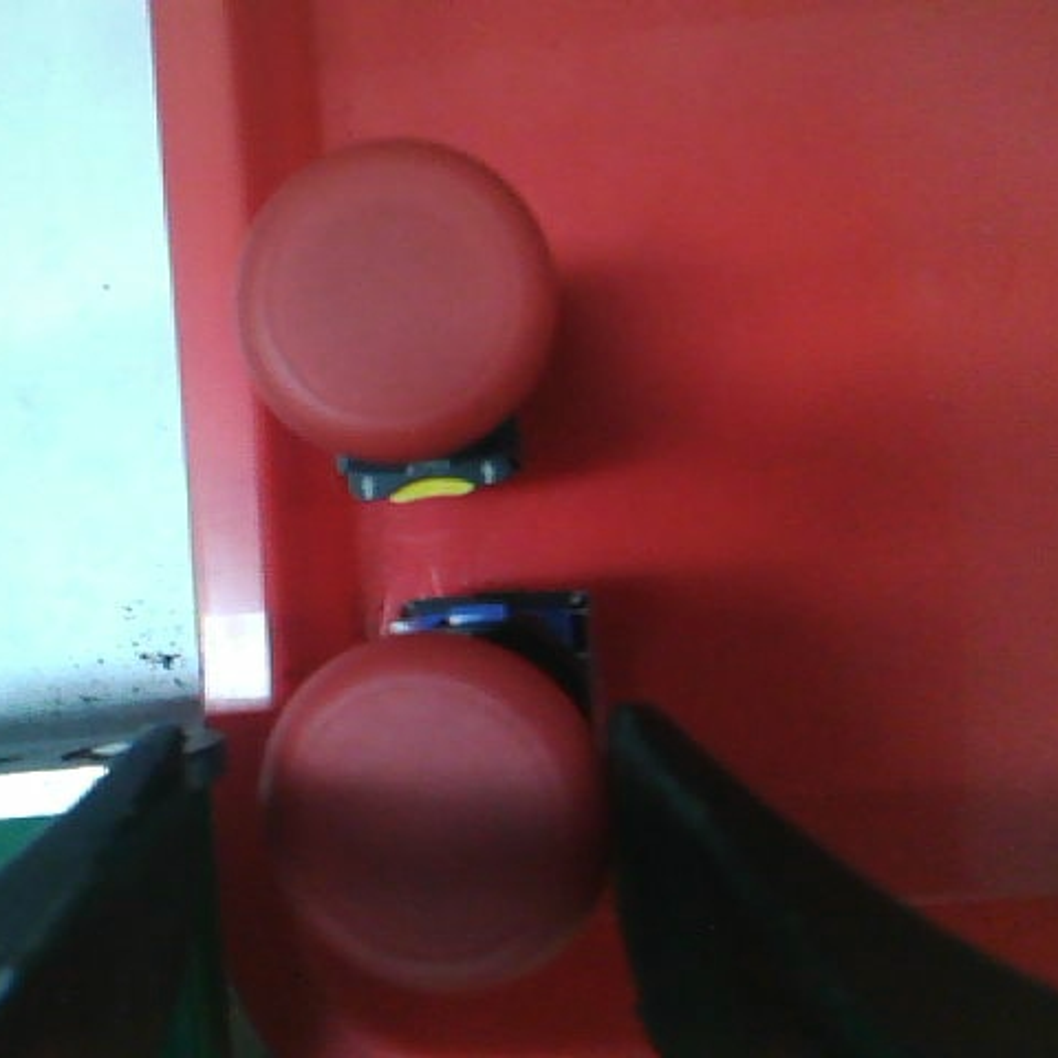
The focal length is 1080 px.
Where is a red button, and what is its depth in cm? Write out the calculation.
Location: (400, 298)
Endpoints: (396, 142), (396, 461)
Span in the image = 461 − 142 = 319 px
Physical span ≈ 3.8 cm
Depth = focal length × physical span ÷ span in the image = 1080 × 3.8 ÷ 319 = 12.9 cm
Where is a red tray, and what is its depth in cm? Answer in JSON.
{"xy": [816, 413], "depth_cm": 19.6}
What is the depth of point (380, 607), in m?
0.199
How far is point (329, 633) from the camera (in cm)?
18.8
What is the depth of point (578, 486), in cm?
19.8
